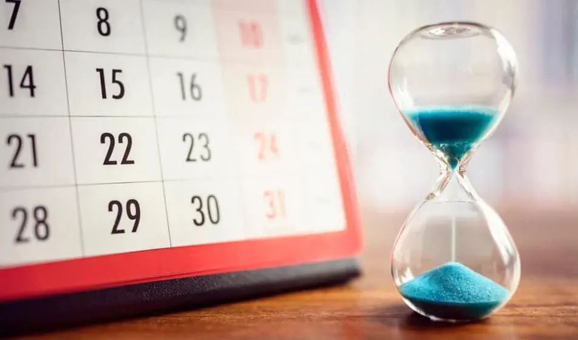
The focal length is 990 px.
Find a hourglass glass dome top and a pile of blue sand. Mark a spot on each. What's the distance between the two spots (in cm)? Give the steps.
Hourglass glass dome top: at (452, 84), depth ~ 29.2 cm
Pile of blue sand: at (453, 292), depth ~ 28.8 cm
Difference in the image plane ~ 6.1 cm
Depth difference = 29.2 - 28.8 = 0.4 cm
Total distance = sqrt(difference in the image plane**2 + depth difference**2) = sqrt(6.1**2 + 0.4**2) = 6.1 cm
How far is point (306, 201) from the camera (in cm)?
33.8
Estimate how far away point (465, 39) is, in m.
0.294
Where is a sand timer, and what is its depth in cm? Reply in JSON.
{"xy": [452, 129], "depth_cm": 28.8}
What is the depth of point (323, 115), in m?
0.351
